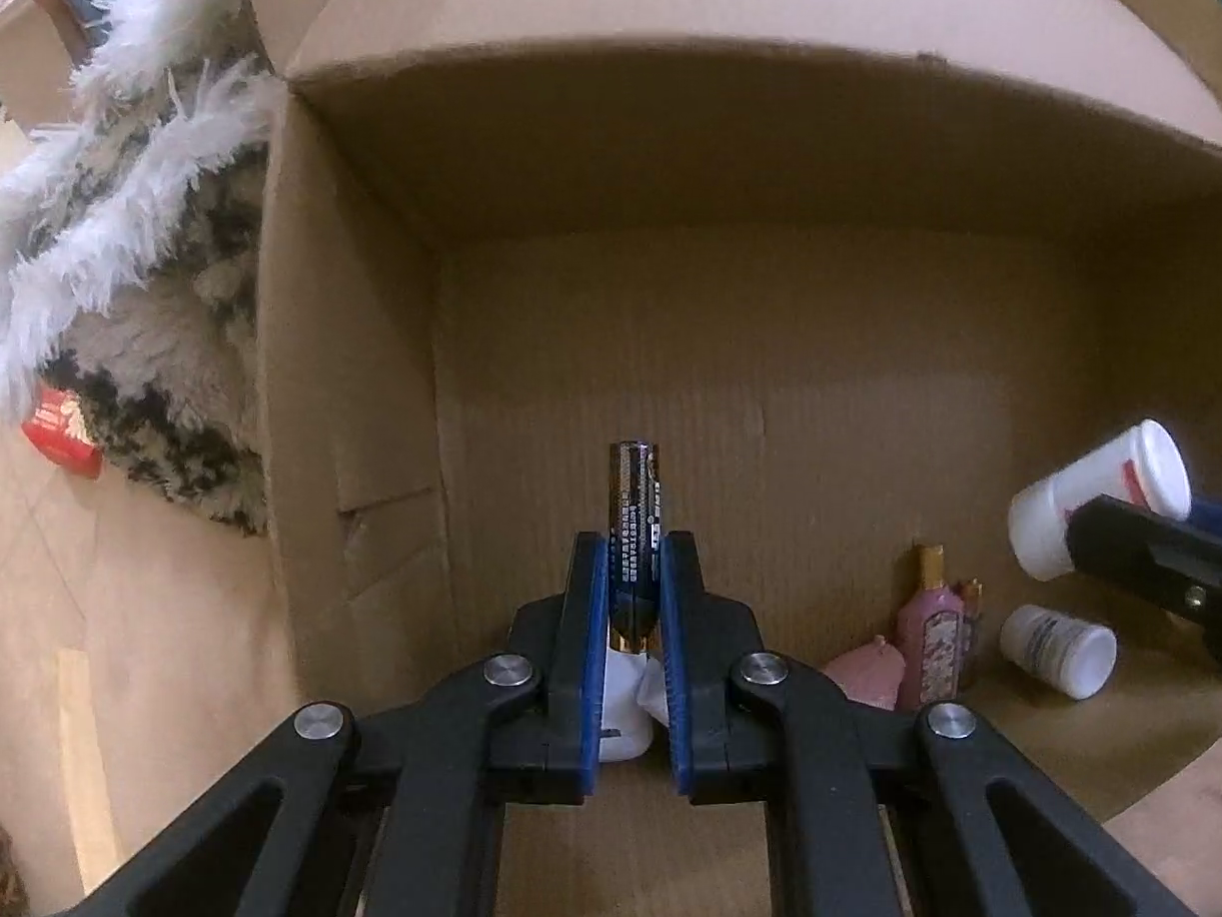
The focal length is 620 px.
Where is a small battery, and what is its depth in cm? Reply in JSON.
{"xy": [636, 481], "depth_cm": 11.7}
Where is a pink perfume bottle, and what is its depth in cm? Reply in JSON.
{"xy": [930, 621], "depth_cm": 18.2}
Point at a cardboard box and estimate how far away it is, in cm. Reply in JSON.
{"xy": [741, 119], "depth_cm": 12.2}
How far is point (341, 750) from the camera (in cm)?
6.2
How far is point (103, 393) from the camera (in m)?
0.152
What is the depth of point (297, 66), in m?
0.091
